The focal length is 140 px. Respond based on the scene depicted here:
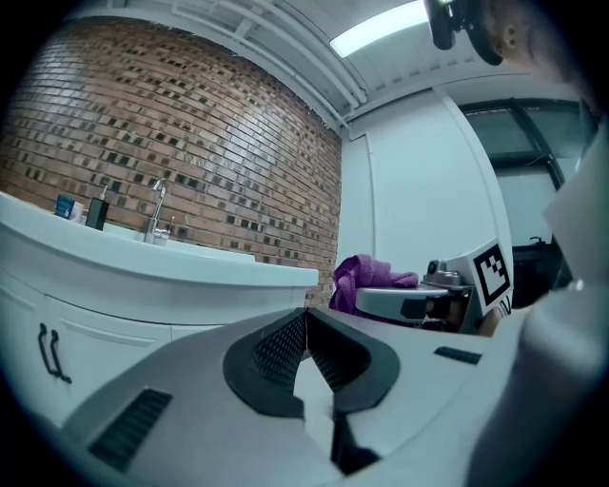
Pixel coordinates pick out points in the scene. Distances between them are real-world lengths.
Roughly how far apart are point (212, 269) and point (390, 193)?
1346 mm

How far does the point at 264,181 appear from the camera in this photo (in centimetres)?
85.2

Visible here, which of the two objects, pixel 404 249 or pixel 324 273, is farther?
pixel 324 273

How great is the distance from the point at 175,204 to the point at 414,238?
148.1 centimetres

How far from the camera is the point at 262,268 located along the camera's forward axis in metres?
0.292

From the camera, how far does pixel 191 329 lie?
0.208 meters

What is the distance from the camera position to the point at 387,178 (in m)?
1.149

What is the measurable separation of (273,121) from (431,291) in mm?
1305

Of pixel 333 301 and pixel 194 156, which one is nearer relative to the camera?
pixel 333 301

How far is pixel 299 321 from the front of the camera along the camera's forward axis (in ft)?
0.294

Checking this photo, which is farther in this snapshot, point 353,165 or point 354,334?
point 353,165

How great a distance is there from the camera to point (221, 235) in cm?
66.9

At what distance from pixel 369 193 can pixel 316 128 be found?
874 mm

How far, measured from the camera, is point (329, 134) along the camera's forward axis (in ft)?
4.742

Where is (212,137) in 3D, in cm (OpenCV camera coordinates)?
(-51.6, -57.0, 61.5)

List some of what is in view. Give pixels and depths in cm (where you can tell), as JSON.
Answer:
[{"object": "cloth", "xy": [366, 280], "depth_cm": 14.5}, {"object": "cabinet", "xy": [123, 315]}]

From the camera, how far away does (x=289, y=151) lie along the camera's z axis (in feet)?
3.316

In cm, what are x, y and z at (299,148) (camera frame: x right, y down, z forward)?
(-5.2, -76.2, 108.4)
